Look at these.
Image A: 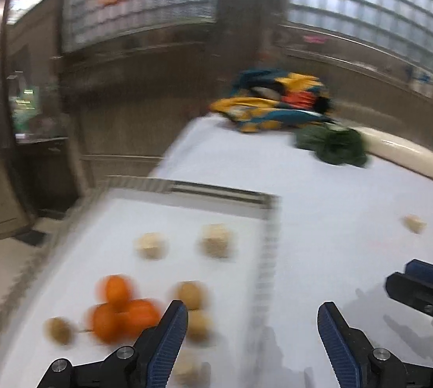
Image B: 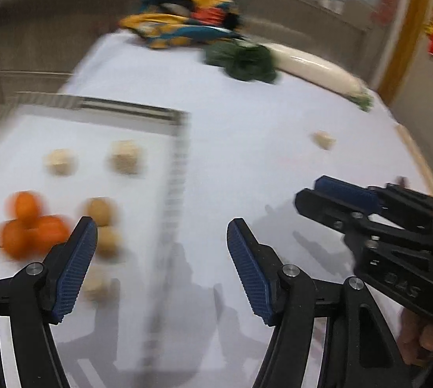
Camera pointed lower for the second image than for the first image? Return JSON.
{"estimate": "yes"}
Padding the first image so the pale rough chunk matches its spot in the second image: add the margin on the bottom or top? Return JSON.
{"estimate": "bottom"}
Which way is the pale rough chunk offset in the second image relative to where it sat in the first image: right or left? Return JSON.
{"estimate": "left"}
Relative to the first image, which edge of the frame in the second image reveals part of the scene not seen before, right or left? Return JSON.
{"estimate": "right"}
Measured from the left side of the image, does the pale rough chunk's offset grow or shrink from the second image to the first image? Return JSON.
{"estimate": "grow"}
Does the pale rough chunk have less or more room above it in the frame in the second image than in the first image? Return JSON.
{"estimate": "less"}
